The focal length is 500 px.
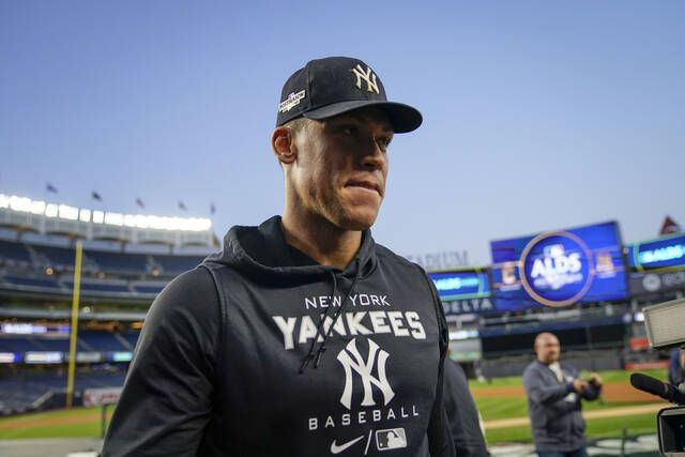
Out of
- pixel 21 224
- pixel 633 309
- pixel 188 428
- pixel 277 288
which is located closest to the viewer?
pixel 188 428

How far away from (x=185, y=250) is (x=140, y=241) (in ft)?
16.1

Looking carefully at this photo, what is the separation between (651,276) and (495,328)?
43.2 feet

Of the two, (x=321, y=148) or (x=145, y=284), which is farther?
(x=145, y=284)

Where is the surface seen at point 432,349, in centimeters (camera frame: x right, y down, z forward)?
(32, 43, 176)

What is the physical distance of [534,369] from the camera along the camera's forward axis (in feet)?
19.7

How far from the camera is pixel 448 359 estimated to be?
3555 mm

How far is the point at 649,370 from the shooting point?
25859mm

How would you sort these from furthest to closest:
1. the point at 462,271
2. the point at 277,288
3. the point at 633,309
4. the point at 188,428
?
1. the point at 633,309
2. the point at 462,271
3. the point at 277,288
4. the point at 188,428

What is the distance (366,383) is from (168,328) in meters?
0.61

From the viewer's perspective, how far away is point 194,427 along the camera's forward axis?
1382 millimetres

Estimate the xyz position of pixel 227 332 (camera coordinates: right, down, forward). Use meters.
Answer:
(-0.33, 0.30, 1.44)

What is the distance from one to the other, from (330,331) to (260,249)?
38cm

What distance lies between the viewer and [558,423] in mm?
5730

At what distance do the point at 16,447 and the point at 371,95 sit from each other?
62.4 feet

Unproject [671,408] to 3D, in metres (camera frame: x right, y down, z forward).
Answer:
(1.13, 0.62, 1.71)

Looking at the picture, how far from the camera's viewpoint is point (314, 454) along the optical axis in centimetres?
140

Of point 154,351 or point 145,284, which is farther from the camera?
point 145,284

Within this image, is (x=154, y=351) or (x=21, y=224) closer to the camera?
(x=154, y=351)

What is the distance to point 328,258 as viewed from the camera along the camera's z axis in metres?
1.80

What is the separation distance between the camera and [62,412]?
28.9m

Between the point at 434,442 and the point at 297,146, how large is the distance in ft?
3.89

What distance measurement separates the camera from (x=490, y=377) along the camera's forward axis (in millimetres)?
34438
